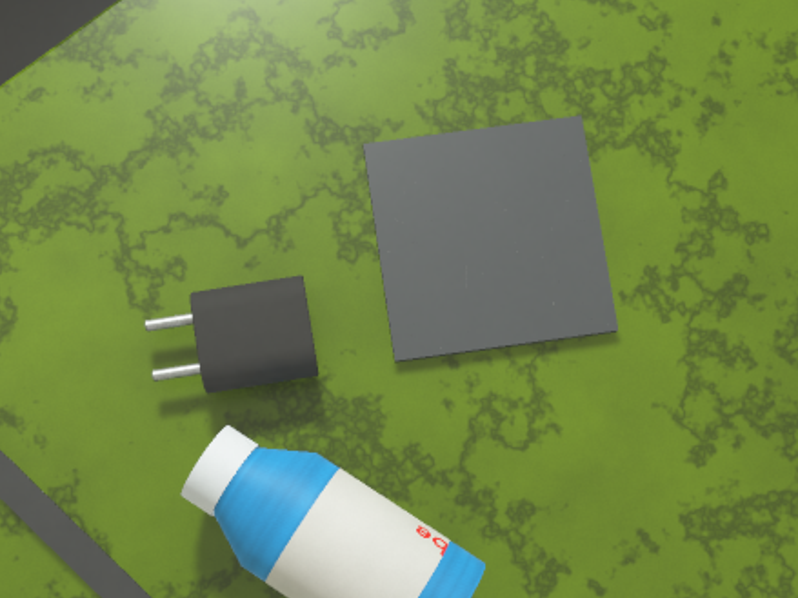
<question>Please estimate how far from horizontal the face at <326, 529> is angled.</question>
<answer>7 degrees</answer>
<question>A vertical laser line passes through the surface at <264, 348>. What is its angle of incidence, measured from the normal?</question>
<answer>3 degrees</answer>
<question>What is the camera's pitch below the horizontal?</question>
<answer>78 degrees</answer>
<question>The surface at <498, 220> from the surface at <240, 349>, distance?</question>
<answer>112 mm</answer>
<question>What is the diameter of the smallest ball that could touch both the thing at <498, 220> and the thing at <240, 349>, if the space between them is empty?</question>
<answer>29 mm</answer>
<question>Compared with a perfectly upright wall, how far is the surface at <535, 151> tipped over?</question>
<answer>90 degrees</answer>
